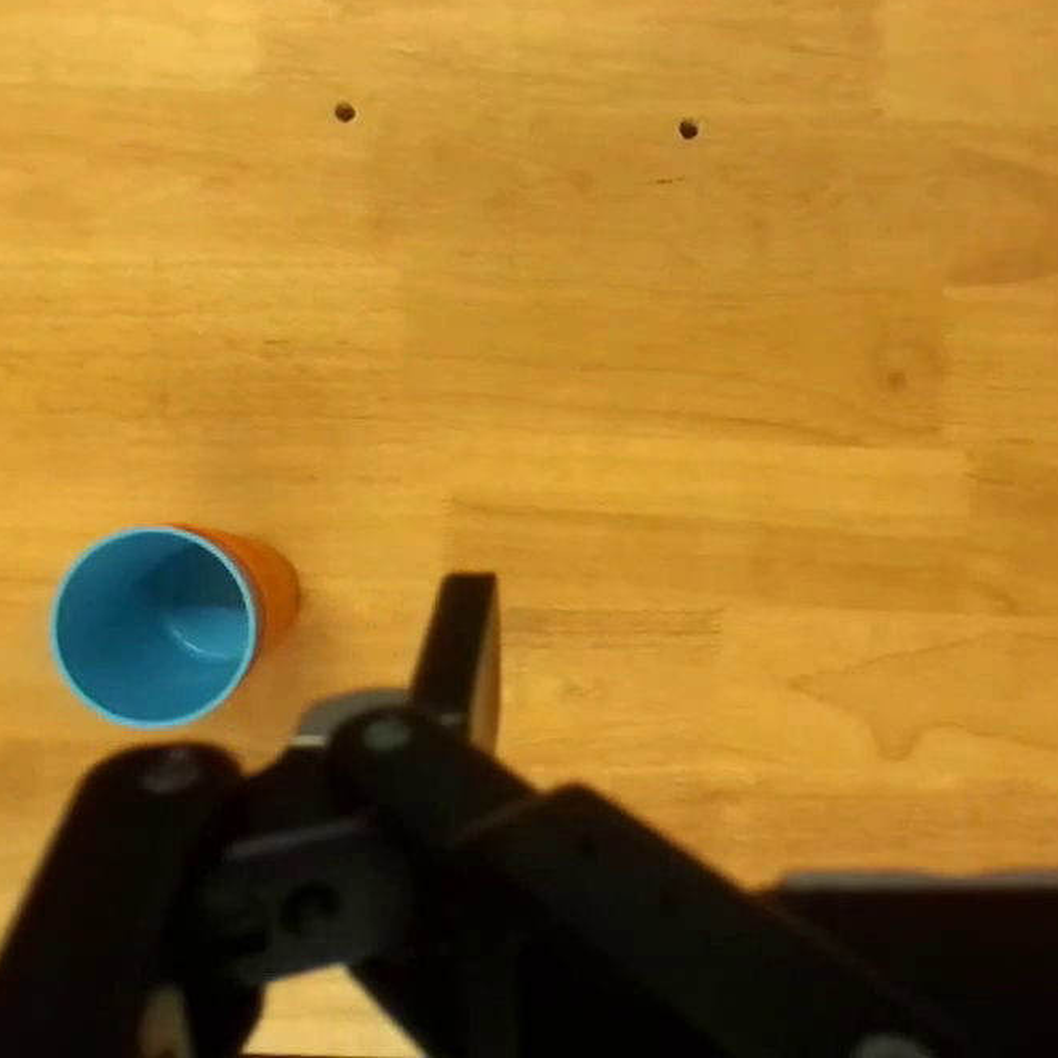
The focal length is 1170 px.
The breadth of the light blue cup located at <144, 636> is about 0.09 m.
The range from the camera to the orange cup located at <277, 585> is 0.52 m.
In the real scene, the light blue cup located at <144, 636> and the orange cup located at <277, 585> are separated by 0.07 m, point to point.
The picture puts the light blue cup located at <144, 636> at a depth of 0.53 m.
